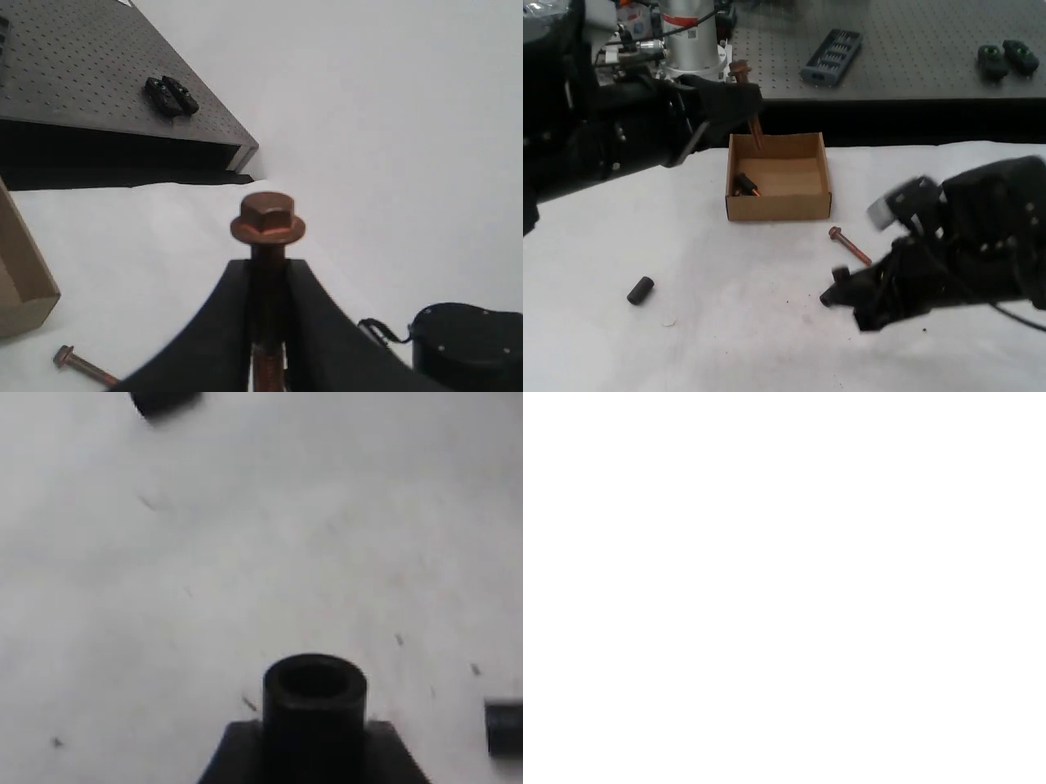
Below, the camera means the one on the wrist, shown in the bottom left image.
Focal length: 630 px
Can you measure the spot at pixel x=53, y=696 to the black sleeve at x=315, y=706? Round it. Answer in a sentence. Answer: As the crow flies, the spot at pixel x=53, y=696 to the black sleeve at x=315, y=706 is 19cm.
Is the spot at pixel x=232, y=528 more in the foreground than the black sleeve at x=315, y=706? Answer: no
Guess how far the spot at pixel x=301, y=769 is from the lens. Round it. Answer in a sentence. Answer: The depth of the spot at pixel x=301, y=769 is 10cm.
How far off is the spot at pixel x=416, y=529 from whoever took this picture? Round it. Answer in a sentence. Answer: The estimated depth of the spot at pixel x=416, y=529 from the camera is 24cm.
